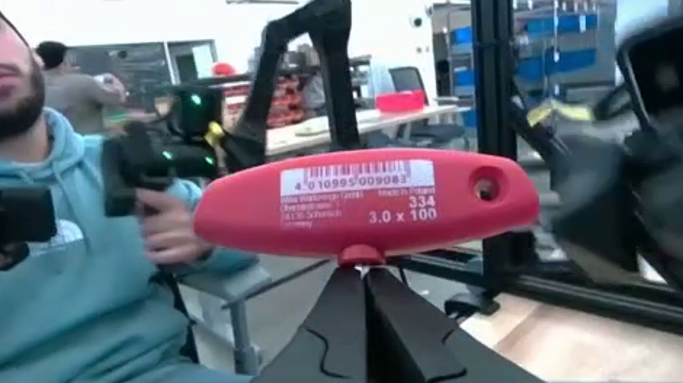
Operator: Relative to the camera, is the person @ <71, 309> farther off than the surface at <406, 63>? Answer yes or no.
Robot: no
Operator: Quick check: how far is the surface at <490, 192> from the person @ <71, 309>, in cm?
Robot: 64.5 cm
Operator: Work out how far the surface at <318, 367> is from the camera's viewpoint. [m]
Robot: 0.060 m
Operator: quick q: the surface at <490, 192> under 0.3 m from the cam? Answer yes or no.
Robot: yes
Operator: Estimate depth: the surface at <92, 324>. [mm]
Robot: 630 mm
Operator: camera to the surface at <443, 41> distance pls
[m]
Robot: 4.762 m
